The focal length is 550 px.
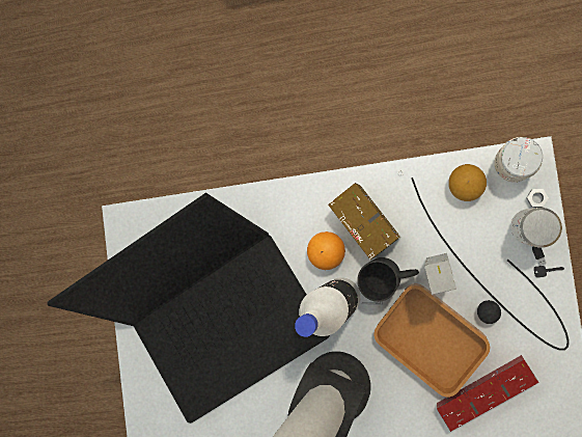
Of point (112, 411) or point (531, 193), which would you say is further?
point (112, 411)

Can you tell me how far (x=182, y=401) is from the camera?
1.15 metres

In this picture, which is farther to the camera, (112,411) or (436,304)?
(112,411)

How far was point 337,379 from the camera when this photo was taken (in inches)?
37.70

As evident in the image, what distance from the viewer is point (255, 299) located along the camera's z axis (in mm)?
1104

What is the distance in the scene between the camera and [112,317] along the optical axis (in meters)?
1.11

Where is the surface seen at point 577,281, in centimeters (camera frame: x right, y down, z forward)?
(87.5, 19.4, 160.9)

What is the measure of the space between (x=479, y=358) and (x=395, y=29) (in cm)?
117.5

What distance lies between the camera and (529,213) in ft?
2.84

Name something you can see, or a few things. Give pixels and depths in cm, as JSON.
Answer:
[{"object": "can", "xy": [536, 226], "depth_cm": 86.3}, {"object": "mug", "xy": [381, 278], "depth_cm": 104.7}, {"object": "bottle", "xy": [328, 307], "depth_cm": 85.3}, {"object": "tray", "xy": [432, 339], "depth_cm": 102.2}]

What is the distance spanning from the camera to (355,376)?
1.03 meters

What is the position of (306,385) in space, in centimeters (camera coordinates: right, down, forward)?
(2.8, 28.5, 94.1)

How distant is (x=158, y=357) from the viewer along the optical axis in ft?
3.80

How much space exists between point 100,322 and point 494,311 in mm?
1512

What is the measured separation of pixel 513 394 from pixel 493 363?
6.4 cm

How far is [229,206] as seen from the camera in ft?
3.72

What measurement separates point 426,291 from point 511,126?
0.91m

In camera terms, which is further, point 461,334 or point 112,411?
point 112,411
